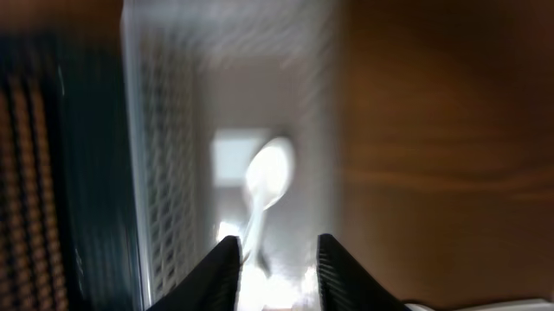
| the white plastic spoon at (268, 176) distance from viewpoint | 25.8cm |
